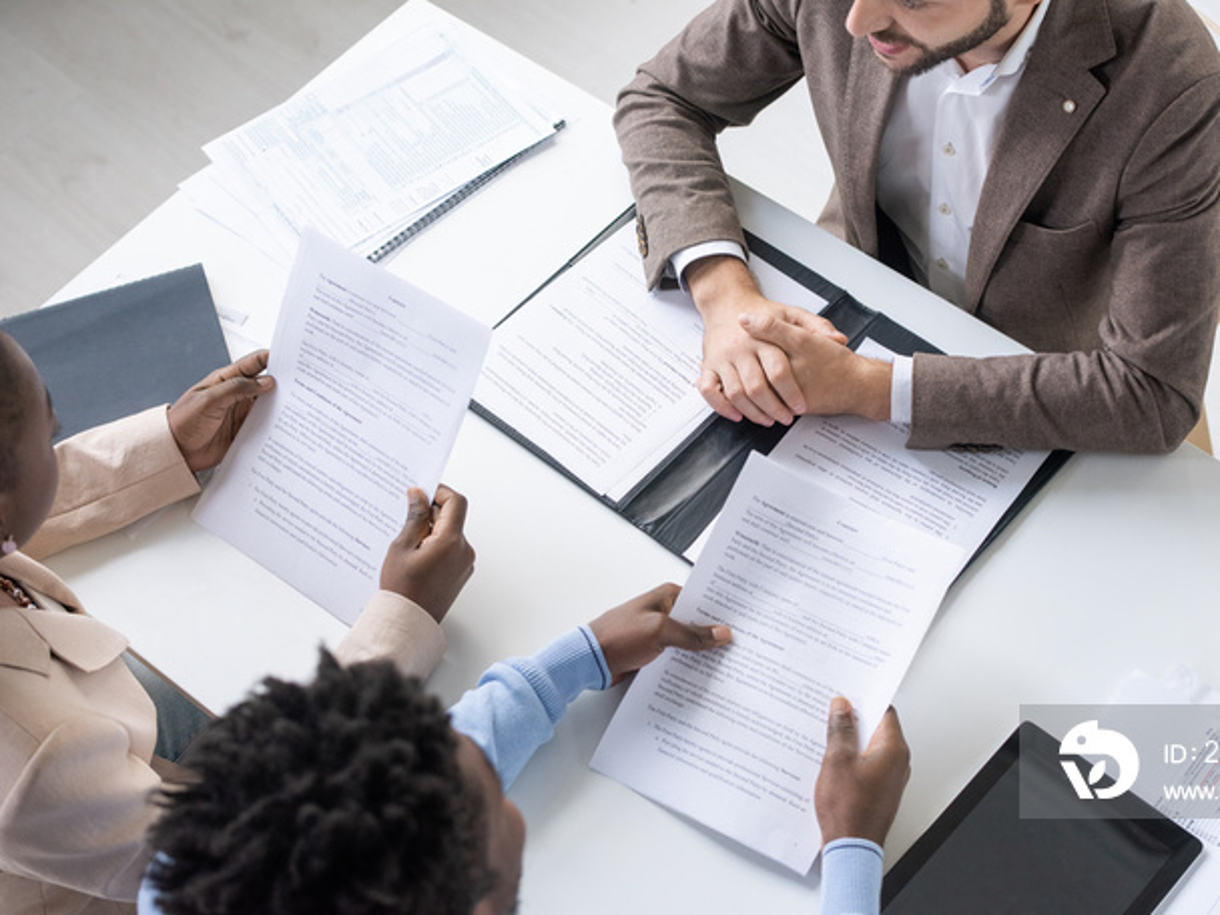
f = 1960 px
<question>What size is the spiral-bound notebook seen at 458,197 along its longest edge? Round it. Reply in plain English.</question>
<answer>25 centimetres end to end.</answer>
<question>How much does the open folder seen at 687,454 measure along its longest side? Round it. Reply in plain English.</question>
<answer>I'd guess 53 centimetres.</answer>
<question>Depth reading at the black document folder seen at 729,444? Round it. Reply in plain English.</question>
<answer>187 centimetres or so.</answer>
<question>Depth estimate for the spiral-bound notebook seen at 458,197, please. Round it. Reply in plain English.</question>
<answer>The depth is 204 centimetres.</answer>
